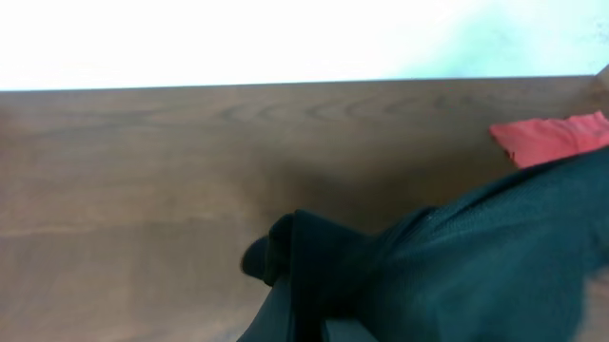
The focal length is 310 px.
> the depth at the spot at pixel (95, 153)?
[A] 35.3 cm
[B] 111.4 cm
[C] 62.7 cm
C
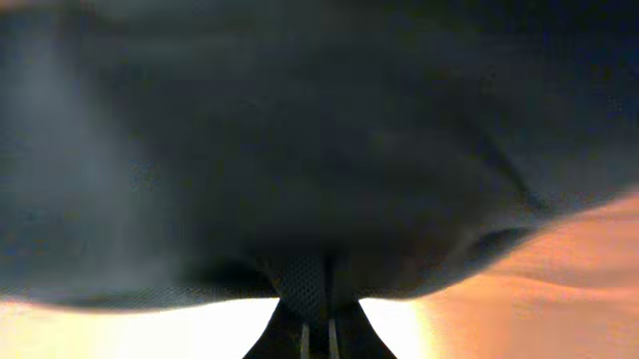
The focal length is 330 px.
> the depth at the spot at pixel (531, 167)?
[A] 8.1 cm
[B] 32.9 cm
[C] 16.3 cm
C
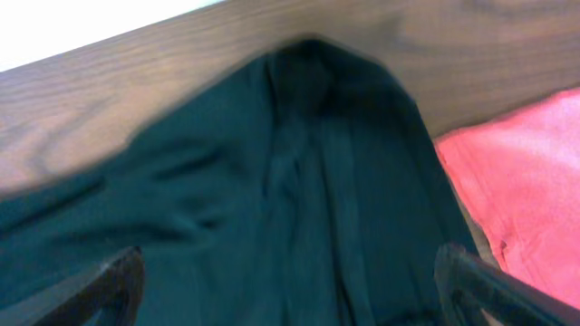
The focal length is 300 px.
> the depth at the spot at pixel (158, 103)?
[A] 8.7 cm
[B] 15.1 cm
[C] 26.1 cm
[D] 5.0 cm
C
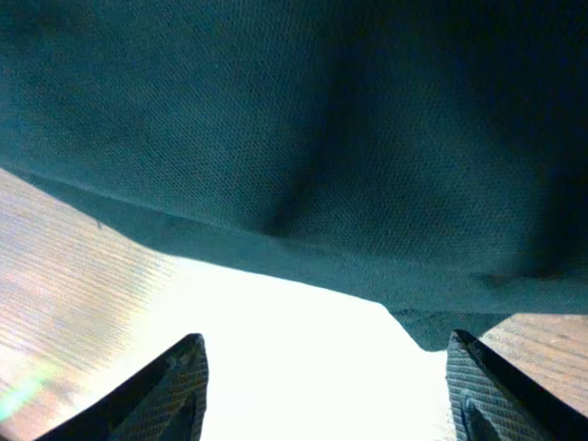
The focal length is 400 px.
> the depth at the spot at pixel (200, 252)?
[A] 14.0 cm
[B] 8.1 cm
A
